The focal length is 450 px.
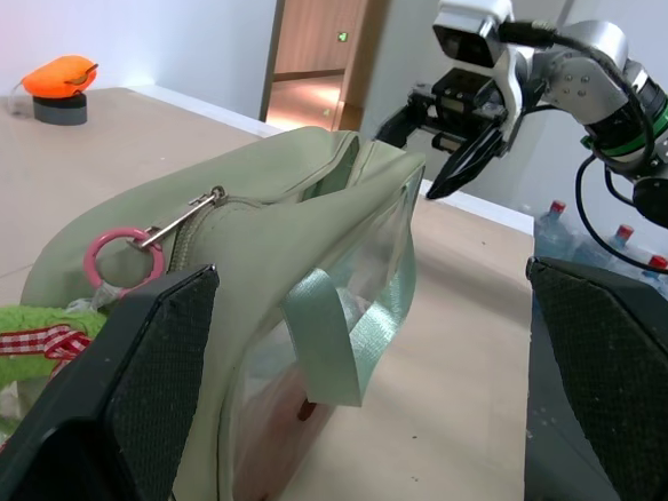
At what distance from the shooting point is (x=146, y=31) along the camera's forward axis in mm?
846

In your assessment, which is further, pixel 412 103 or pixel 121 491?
pixel 412 103

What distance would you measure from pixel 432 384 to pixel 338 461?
106mm

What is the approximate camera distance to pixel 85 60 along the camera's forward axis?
63.7cm

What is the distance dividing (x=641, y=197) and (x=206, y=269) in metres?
0.413

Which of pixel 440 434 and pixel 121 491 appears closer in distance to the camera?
pixel 121 491

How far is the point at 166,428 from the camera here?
73 millimetres

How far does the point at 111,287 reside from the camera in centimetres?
12.7

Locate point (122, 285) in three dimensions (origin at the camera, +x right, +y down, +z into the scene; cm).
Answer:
(-6.1, 1.0, 13.2)

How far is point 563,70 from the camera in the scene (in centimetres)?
34.1

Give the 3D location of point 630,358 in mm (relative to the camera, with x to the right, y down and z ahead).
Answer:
(45, 16, 67)

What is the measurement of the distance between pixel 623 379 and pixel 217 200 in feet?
0.428

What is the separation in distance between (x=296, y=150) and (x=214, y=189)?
7.8 centimetres

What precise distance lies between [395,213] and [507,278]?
13.34 inches

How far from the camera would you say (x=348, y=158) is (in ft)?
0.804

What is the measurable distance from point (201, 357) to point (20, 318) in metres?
0.062

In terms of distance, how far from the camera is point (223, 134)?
0.754 meters

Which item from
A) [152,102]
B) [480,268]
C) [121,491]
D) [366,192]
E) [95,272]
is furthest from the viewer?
[152,102]

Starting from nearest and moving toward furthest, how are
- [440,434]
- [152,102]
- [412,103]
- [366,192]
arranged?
[366,192], [440,434], [412,103], [152,102]

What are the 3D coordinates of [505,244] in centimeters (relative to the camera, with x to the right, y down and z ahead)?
(23.2, -0.9, 61.0)

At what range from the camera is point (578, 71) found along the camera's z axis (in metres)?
0.337

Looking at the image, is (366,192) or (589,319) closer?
(589,319)

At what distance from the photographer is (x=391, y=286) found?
26.4cm
